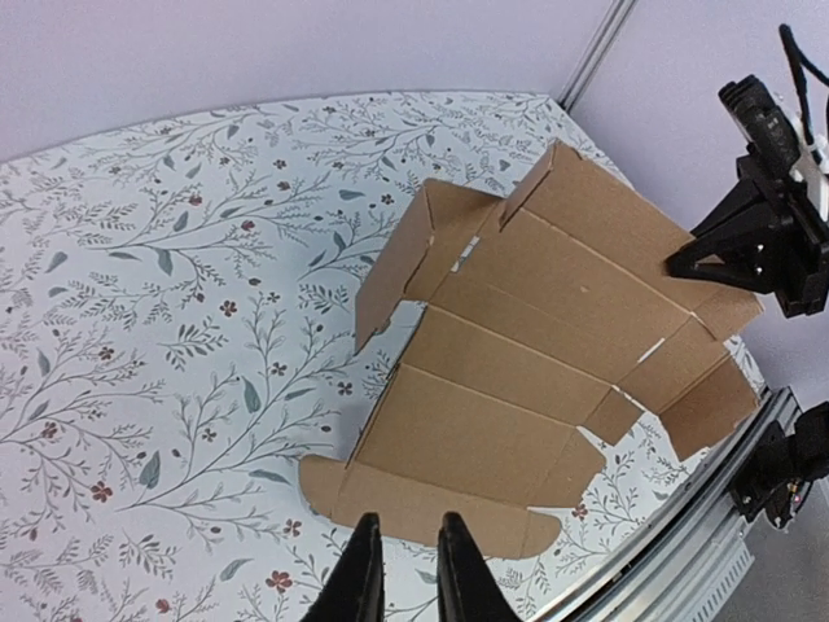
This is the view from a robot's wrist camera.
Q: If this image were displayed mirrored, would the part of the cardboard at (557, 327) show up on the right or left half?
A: left
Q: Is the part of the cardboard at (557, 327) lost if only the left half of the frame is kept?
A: yes
